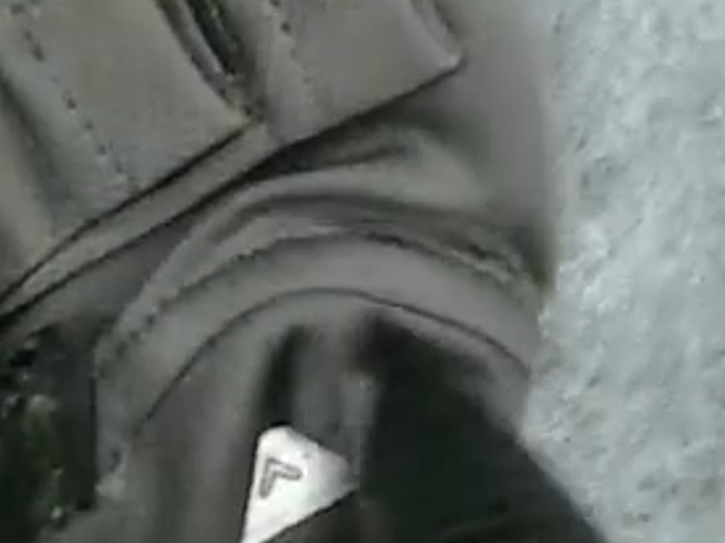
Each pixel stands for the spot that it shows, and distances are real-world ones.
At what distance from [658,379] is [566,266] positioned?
18 mm

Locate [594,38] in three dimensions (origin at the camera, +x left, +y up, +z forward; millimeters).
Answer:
(-26, 26, 139)

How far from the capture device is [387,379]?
0.12 metres

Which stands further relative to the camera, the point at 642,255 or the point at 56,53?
the point at 642,255

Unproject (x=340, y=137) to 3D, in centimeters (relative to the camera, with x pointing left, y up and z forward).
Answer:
(0.2, 1.4, 12.7)

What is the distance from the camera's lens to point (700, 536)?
5.98 inches

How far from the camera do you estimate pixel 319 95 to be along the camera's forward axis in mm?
125

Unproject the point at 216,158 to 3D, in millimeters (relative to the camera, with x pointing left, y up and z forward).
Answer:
(15, 12, 125)

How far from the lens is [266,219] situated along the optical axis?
127 mm

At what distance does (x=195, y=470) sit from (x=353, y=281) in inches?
1.02

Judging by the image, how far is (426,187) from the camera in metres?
0.13

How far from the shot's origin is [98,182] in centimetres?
12.2

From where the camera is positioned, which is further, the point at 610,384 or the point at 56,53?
the point at 610,384

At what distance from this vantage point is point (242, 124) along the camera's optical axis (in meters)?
0.12

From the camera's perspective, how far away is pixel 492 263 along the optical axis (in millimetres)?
132

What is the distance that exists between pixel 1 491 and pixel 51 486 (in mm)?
13

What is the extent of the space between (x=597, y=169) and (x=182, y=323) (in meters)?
0.05

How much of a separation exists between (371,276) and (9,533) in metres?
0.05

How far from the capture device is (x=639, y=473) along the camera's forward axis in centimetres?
14.8

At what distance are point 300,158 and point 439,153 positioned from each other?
0.58 inches
